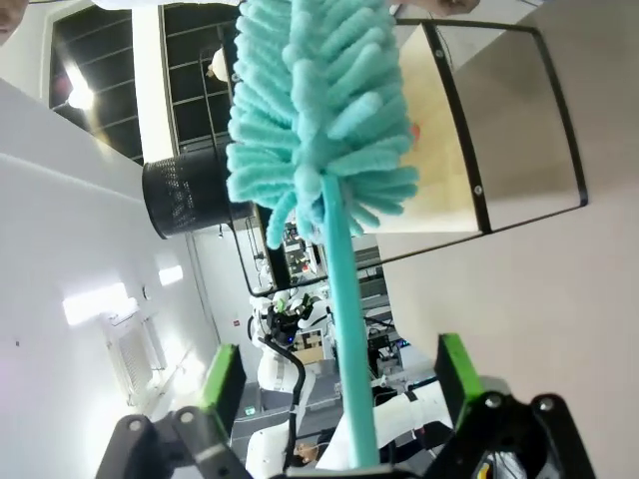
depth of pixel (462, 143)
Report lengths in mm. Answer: approximately 286 millimetres
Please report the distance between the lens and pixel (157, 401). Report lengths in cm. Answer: approximately 291.0 centimetres
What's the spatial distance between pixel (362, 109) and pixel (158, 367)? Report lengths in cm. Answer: approximately 362.4 centimetres
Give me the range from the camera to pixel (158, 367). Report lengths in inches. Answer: approximately 123.7 inches
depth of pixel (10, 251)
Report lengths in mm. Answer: approximately 1485 millimetres
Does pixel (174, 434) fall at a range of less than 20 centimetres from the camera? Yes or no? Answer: yes
